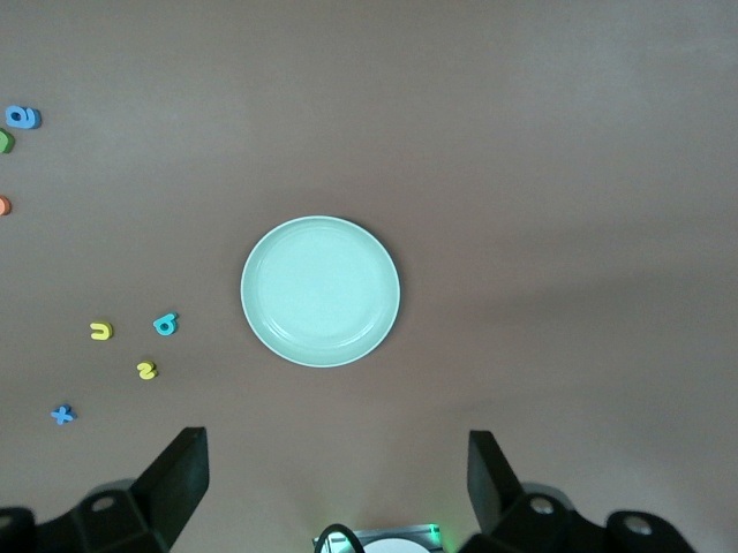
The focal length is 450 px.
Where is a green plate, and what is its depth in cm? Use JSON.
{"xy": [321, 293], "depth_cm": 58.1}
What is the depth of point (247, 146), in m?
0.534
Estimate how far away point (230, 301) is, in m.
0.587
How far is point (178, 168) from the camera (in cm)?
54.1
